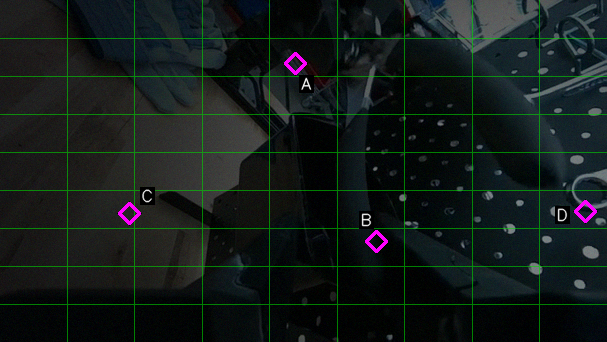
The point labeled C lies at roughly 30 centimetres from the camera.
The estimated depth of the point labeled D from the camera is 16 centimetres.
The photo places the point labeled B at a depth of 9 centimetres.
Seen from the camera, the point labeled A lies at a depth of 353 centimetres.
